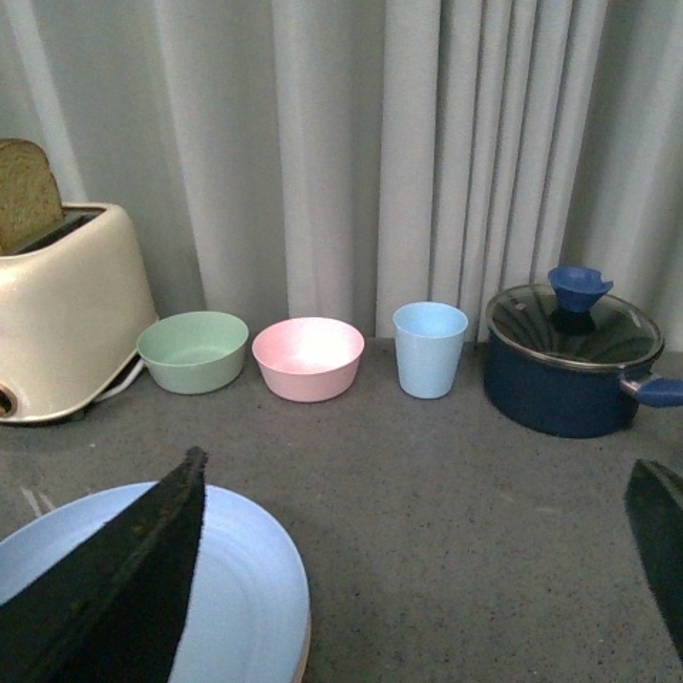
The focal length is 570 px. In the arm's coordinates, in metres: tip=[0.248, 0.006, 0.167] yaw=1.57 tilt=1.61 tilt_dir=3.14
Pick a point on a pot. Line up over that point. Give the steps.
Pot: at (574, 349)
Going straight down, the gripper lands: below the picture
Error right in the picture ≈ 0.177 m
Error up in the picture ≈ 0.374 m
Picture right, in the arm's axes = (cos(yaw), sin(yaw)) = (cos(1.57), sin(1.57)) = (0.001, 1.000)
Picture up, in the arm's axes = (-sin(yaw), cos(yaw)) = (-1.000, 0.001)
Move = error right * picture right + error up * picture up = 0.177 * (0.001, 1.000) + 0.374 * (-1.000, 0.001) = (-0.374, 0.177) m
Goal = tip + move = (0.248, 0.006) + (-0.374, 0.177) = (-0.126, 0.183) m
Distance to move = sqrt((-0.374)^2 + 0.177^2) = 0.414 m
Already lined up (within 0.02 m)? 0.414 >= 0.02, so no
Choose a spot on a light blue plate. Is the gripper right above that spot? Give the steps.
Light blue plate: at (245, 632)
Going straight down, the gripper lands: below the picture
Error right in the picture ≈ -0.089 m
Error up in the picture ≈ 0.150 m
Picture right, in the arm's axes = (cos(yaw), sin(yaw)) = (cos(1.57), sin(1.57)) = (0.001, 1.000)
Picture up, in the arm's axes = (-sin(yaw), cos(yaw)) = (-1.000, 0.001)
Move = error right * picture right + error up * picture up = -0.089 * (0.001, 1.000) + 0.150 * (-1.000, 0.001) = (-0.150, -0.089) m
Goal = tip + move = (0.248, 0.006) + (-0.150, -0.089) = (0.098, -0.083) m
Distance to move = sqrt((-0.150)^2 + (-0.089)^2) = 0.174 m
Lined up (within 0.02 m)? 0.174 >= 0.02, so no
